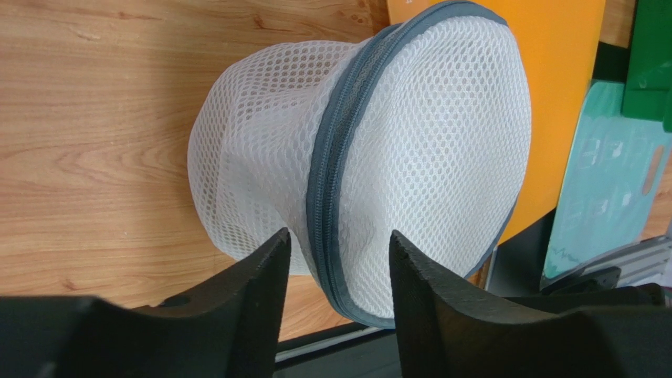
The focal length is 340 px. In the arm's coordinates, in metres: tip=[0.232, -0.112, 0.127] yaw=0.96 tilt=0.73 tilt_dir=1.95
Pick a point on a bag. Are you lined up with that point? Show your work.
Bag: at (360, 139)
Where the gripper would land if lowered vertically: (339, 235)
Offset right in the picture ≈ 0.003 m
Offset up in the picture ≈ 0.043 m
Picture right, in the arm's axes = (cos(yaw), sin(yaw)) = (cos(0.96), sin(0.96)) = (0.574, 0.819)
Picture up, in the arm's axes = (-sin(yaw), cos(yaw)) = (-0.819, 0.574)
Move = offset right · picture right + offset up · picture up = 0.003 · (0.574, 0.819) + 0.043 · (-0.819, 0.574) = (-0.033, 0.027) m
Goal = tip + move = (0.232, -0.112) + (-0.033, 0.027) = (0.199, -0.085) m
Length of the move = √((-0.033)² + 0.027²) = 0.043 m
Lined up (within 0.02 m)? 0.043 ≥ 0.02, so no
